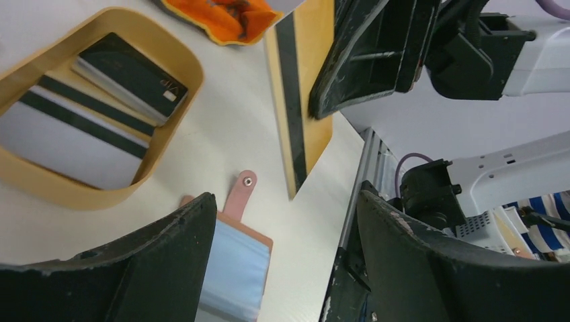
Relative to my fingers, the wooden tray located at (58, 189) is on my left.
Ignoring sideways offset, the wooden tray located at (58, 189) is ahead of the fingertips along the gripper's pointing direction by 1.8 cm.
